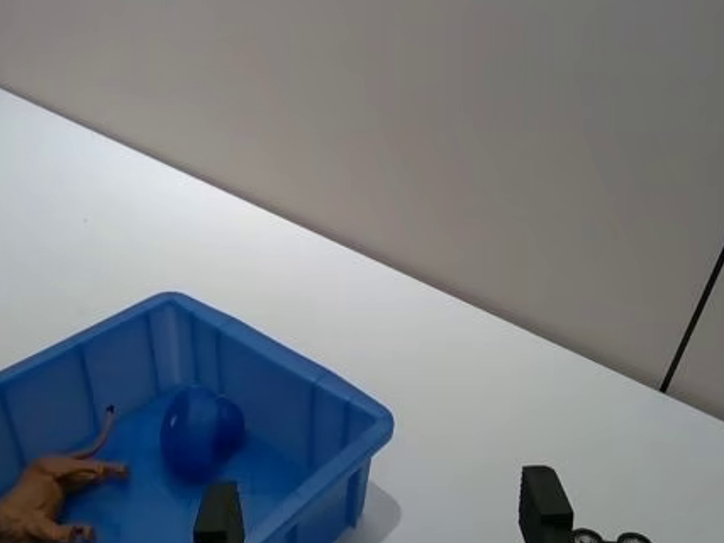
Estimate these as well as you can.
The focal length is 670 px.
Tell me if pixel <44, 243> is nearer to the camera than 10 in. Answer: no
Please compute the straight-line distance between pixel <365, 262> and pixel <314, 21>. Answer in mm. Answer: 206 mm
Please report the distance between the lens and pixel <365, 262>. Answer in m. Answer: 0.605 m
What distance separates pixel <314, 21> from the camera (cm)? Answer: 56.8 cm
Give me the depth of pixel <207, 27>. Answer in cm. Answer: 64.5 cm
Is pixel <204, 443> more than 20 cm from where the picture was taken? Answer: yes
